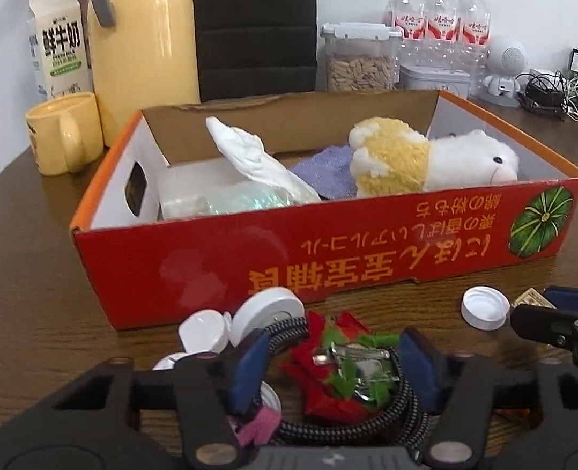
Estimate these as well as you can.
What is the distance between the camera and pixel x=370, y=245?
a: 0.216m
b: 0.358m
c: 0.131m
a: 0.216m
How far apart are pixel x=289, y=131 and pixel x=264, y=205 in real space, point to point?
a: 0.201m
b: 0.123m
a: 0.201m
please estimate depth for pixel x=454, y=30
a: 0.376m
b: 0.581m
b: 0.581m
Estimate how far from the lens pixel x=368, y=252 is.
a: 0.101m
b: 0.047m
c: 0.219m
c: 0.219m
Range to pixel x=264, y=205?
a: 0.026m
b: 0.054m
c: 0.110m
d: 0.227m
d: 0.227m
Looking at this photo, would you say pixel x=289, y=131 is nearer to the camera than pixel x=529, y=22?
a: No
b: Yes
b: Yes
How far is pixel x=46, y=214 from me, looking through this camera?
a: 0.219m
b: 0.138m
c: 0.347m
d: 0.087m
c: 0.347m
